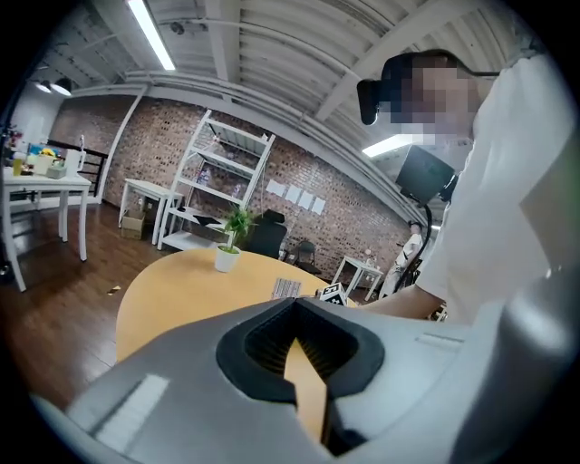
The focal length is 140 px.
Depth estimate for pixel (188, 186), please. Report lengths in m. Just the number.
1.98
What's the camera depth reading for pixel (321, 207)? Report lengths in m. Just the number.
2.70
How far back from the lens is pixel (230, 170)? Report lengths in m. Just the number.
2.10
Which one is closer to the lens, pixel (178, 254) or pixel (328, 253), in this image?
pixel (178, 254)
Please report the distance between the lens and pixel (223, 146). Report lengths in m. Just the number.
2.01
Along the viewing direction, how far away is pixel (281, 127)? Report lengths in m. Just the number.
2.19
